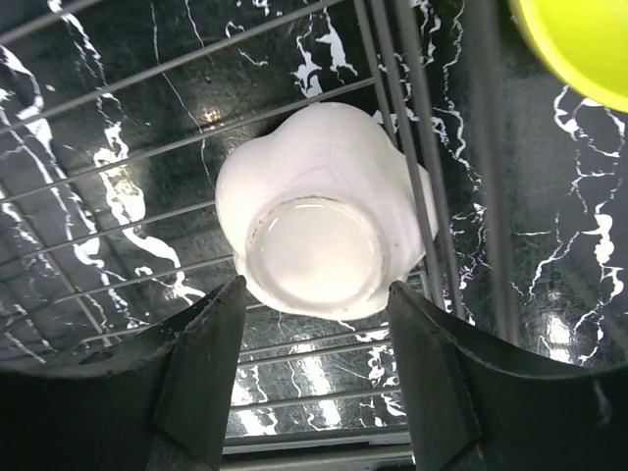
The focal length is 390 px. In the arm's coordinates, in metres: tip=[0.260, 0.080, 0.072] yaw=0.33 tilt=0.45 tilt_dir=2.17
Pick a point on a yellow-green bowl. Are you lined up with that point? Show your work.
Yellow-green bowl: pixel (579, 36)
Where the gripper would land: (313, 289)
Error right in the image ≈ 0.083 m
Error up in the image ≈ 0.087 m
Image right, in the arm's axes = (cos(yaw), sin(yaw)) = (cos(0.33), sin(0.33)) = (0.946, 0.324)
Image up, in the arm's axes = (-sin(yaw), cos(yaw)) = (-0.324, 0.946)
Move = error right · image right + error up · image up = 0.083 · (0.946, 0.324) + 0.087 · (-0.324, 0.946) = (0.050, 0.109) m
Goal = tip + move = (0.260, 0.080) + (0.050, 0.109) = (0.310, 0.189) m
Length of the move = √(0.050² + 0.109²) = 0.120 m
Lined up (within 0.02 m)? 0.120 ≥ 0.02, so no
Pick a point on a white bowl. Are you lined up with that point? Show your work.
White bowl: pixel (315, 201)
Where the gripper would land: (313, 289)
Error right in the image ≈ 0.002 m
Error up in the image ≈ 0.036 m
Image right, in the arm's axes = (cos(yaw), sin(yaw)) = (cos(0.33), sin(0.33)) = (0.946, 0.324)
Image up, in the arm's axes = (-sin(yaw), cos(yaw)) = (-0.324, 0.946)
Move = error right · image right + error up · image up = 0.002 · (0.946, 0.324) + 0.036 · (-0.324, 0.946) = (-0.010, 0.035) m
Goal = tip + move = (0.260, 0.080) + (-0.010, 0.035) = (0.250, 0.115) m
Length of the move = √((-0.010)² + 0.035²) = 0.036 m
Lined up (within 0.02 m)? 0.036 ≥ 0.02, so no
